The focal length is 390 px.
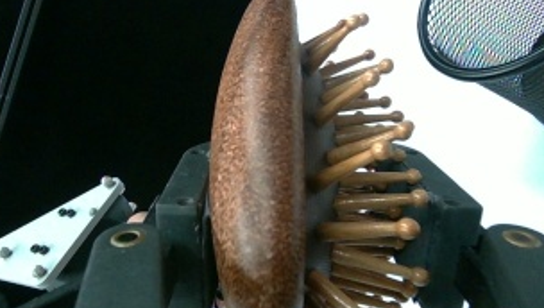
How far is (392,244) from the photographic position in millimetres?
84

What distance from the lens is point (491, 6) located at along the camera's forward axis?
0.695ft

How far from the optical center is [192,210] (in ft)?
0.246

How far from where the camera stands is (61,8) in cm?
104.6

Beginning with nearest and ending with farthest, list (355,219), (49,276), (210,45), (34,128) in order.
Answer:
(355,219)
(49,276)
(34,128)
(210,45)

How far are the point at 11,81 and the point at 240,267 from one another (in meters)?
1.191

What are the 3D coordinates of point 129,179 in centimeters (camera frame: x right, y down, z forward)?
(-46.4, 8.4, 125.8)

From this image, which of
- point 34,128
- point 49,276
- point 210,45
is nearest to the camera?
point 49,276

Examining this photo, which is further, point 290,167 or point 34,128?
point 34,128

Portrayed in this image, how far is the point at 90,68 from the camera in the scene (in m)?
1.118

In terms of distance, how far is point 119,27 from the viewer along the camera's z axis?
44.70 inches

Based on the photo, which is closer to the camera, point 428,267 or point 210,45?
point 428,267

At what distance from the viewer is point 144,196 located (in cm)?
129.7

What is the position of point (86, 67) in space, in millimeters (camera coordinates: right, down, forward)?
(-538, -252, 1111)

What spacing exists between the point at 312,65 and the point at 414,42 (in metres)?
0.285

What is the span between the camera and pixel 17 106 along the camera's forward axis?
40.67 inches

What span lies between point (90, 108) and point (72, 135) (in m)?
0.094

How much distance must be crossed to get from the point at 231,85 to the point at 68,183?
1.249 m

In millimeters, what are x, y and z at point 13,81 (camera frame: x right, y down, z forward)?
(-688, -193, 1012)

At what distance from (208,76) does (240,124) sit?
1291 mm

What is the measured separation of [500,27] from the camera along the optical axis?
0.220 meters

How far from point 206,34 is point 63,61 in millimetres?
445
